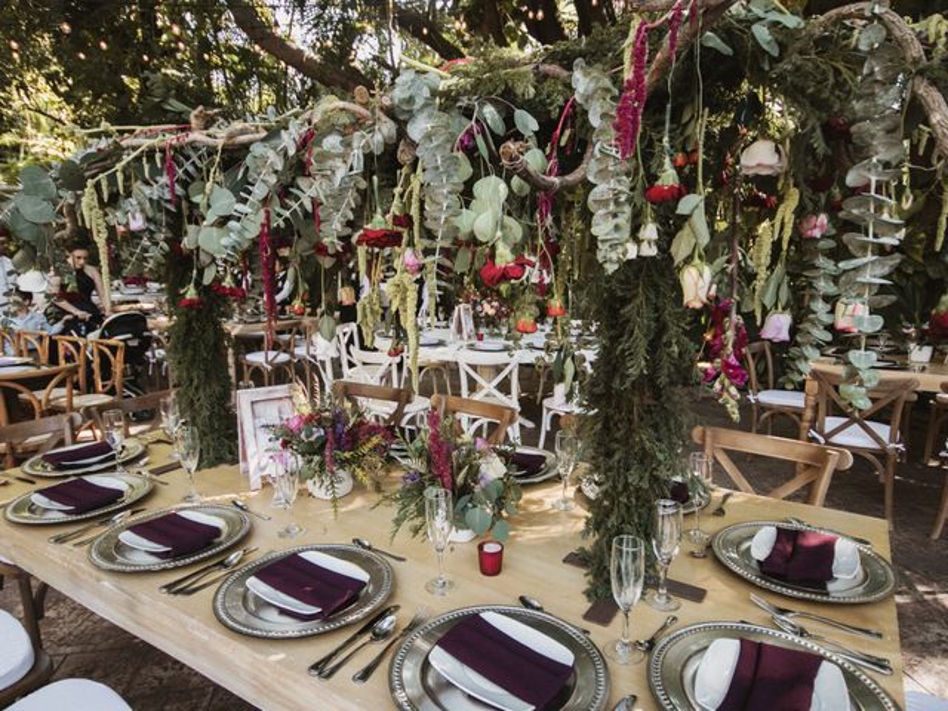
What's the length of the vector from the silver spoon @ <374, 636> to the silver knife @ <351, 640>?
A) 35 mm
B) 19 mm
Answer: A
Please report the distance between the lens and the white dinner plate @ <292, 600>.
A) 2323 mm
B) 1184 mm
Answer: B
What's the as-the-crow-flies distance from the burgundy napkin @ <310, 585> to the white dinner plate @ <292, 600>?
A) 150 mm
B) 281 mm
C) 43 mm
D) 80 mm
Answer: C
